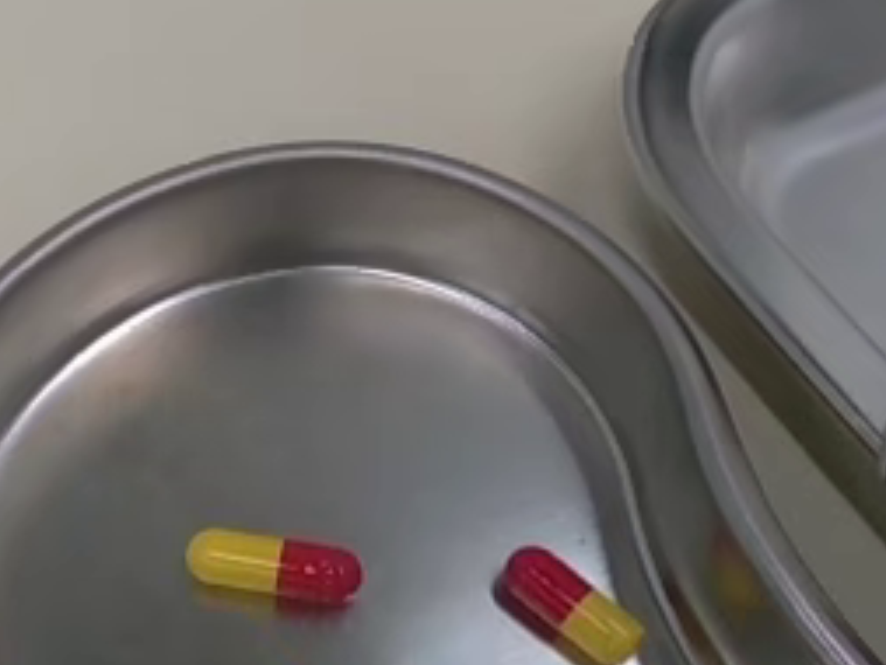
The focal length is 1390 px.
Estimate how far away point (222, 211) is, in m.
0.199
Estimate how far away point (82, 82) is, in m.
0.243
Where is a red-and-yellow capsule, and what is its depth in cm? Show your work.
Position in the image: (544, 586)
Edges: (510, 563), (629, 654)
Apparent size = √((629 − 510)² + (654 − 563)²) = 150 px
True size ≈ 1.9 cm
Distance from the camera = focal length × true size ÷ apparent size = 1390 × 1.9 ÷ 150 = 17.6 cm
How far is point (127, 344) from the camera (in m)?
0.202
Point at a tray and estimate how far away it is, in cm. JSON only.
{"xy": [379, 351], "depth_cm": 20.2}
